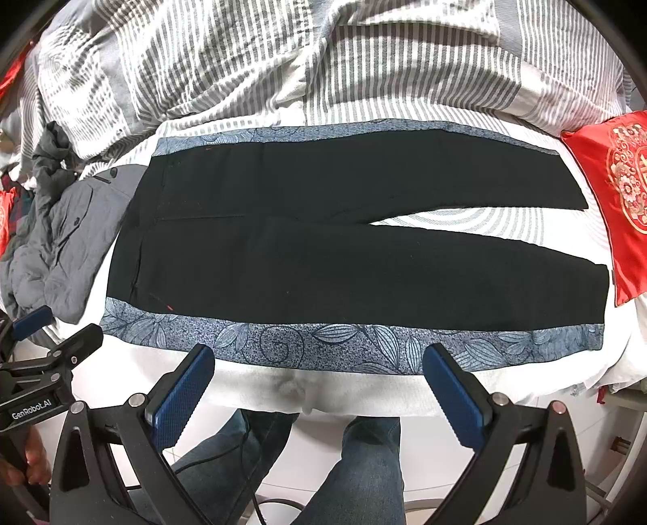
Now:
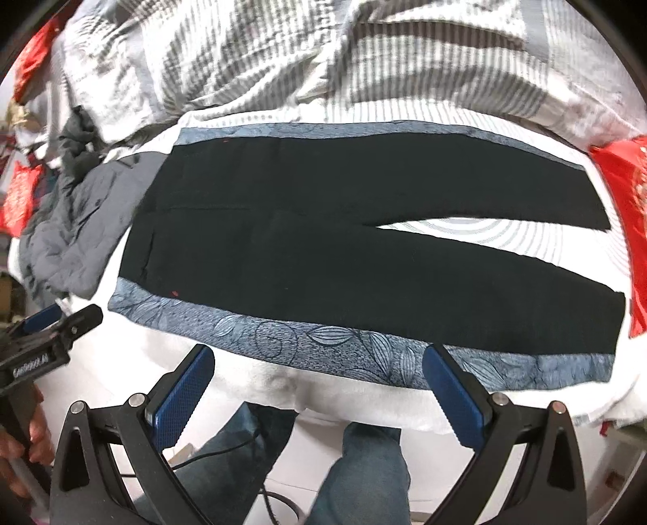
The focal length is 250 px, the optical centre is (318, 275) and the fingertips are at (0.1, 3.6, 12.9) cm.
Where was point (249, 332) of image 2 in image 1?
[253, 340]
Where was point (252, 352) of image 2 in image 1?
[259, 359]
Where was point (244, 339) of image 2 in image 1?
[249, 346]
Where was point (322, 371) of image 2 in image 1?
[331, 370]
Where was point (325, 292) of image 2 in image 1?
[326, 292]
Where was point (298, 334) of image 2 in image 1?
[304, 336]
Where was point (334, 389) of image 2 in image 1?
[343, 387]
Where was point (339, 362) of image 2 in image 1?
[347, 359]
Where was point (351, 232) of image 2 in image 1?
[346, 231]
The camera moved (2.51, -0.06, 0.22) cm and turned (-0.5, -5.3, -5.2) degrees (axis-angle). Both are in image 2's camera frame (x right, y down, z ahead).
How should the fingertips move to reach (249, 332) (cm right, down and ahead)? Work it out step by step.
Match in image 1: (253, 340)
Lens distortion: small
With the camera's turn undone = (253, 340) rotated by (0.5, 5.3, 5.2) degrees = (272, 331)
Disparity in x = 272 − 249 = 23 px
Pixels from centre = 272 − 318 = -46 px
Depth = (focal length × move right − pixels from centre × move ahead) ÷ disparity = (250 × 2.51 − (-46) × 0.22) ÷ 23 = (627.5 − (-10.12)) ÷ 23 = 637.62 ÷ 23 = 27.7 cm
Right of the camera ≈ -8.0 cm
Down from the camera ≈ 6.7 cm
From the fingertips = (right, down, depth) − fingertips = (-8.0, 6.7, 27.7) − (0.1, 3.6, 12.9) = (-8.1, 3.1, 14.8) cm
Between the fingers? no
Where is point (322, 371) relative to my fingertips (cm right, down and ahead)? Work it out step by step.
Match in image 1: (331, 370)
Lens distortion: small
With the camera's turn undone = (331, 370) rotated by (0.5, 5.3, 5.2) degrees = (346, 370)
Disparity in x = 346 − 322 = 24 px
Pixels from centre = 346 − 318 = 28 px
Depth = (focal length × move right − pixels from centre × move ahead) ÷ disparity = (250 × 2.51 − 28 × 0.22) ÷ 24 = (627.5 − 6.16) ÷ 24 = 621.34 ÷ 24 = 25.9 cm
Right of the camera ≈ 0.4 cm
Down from the camera ≈ 10.5 cm
From the fingertips = (right, down, depth) − fingertips = (0.4, 10.5, 25.9) − (0.1, 3.6, 12.9) = (0.3, 6.9, 13.0) cm
Between the fingers? no
